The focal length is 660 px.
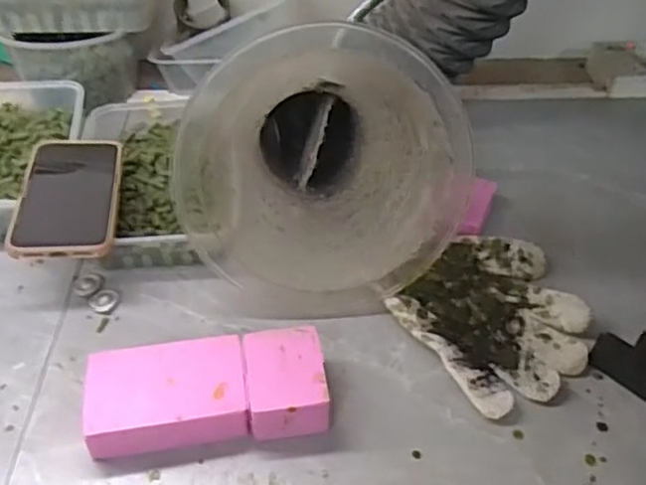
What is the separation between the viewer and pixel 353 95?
21.72 inches

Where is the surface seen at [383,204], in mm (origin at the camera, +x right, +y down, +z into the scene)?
(51, -33, 560)

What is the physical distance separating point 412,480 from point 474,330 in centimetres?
13.9

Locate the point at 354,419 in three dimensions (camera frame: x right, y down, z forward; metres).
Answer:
(0.022, 0.126, 0.466)

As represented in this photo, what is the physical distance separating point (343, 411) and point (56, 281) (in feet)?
0.911

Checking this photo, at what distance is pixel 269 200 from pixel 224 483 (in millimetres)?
239

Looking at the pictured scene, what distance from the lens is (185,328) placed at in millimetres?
534

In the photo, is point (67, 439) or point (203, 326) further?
point (203, 326)

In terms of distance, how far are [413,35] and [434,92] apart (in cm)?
18.9

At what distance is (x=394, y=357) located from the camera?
50.8 cm

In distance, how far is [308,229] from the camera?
0.569 metres

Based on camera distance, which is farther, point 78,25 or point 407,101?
point 78,25

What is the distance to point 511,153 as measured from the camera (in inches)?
28.41

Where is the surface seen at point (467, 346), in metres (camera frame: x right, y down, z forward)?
(0.111, 0.080, 0.505)

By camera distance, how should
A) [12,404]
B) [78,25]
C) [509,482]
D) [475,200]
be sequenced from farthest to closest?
[78,25]
[475,200]
[12,404]
[509,482]

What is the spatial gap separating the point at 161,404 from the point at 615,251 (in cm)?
42.8

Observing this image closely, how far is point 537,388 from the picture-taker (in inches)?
18.79

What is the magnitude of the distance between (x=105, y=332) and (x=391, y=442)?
24.4cm

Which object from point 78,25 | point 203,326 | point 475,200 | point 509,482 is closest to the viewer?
point 509,482

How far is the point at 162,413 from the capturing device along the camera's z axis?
1.432 feet

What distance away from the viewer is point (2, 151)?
642 mm

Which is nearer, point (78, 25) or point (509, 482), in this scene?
point (509, 482)

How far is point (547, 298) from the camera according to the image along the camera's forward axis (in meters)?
0.541
